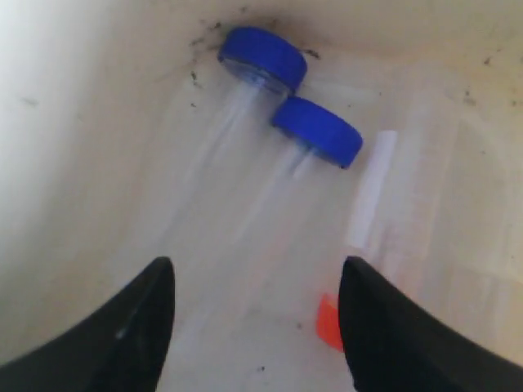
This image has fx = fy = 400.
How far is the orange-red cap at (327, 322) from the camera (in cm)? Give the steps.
Real size ≈ 2.0 cm
Edge pixels: (324, 293), (330, 345)
Size in the image = √((330 − 324)² + (345 − 293)²) = 52 px
Distance = focal length × real size ÷ size in the image = 400 × 2.0 ÷ 52 = 15.4 cm
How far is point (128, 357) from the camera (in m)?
0.077
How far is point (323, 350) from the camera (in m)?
0.160
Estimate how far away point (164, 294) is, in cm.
10.3
